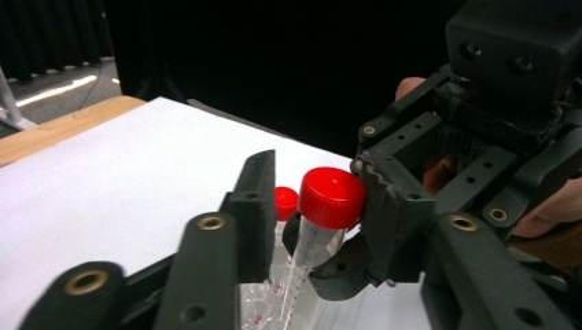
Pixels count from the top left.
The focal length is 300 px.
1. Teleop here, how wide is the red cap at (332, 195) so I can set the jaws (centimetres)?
I'd estimate 1.9 centimetres.
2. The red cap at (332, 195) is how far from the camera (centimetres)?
About 9.1 centimetres.
